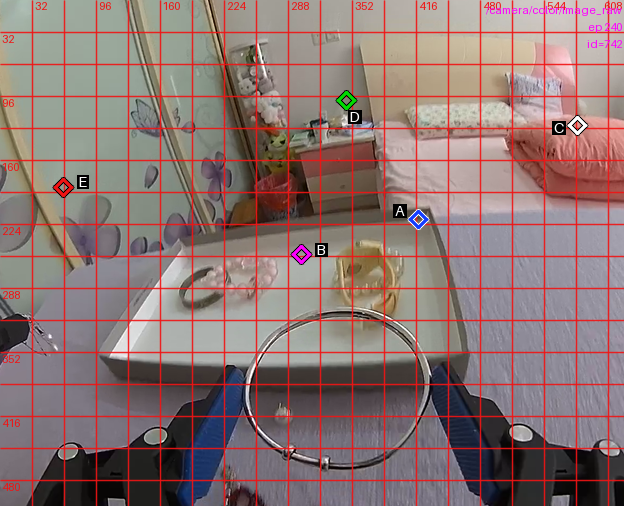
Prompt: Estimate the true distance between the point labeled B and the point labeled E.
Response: About 35.8 inches

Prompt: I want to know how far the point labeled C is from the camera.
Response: About 34.9 inches

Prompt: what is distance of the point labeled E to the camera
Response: About 31.6 inches

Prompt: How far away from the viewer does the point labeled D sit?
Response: About 79.1 inches

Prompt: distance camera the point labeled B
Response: About 15.0 inches

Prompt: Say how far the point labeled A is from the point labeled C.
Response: About 44.8 inches

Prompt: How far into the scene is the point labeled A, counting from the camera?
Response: About 14.0 inches

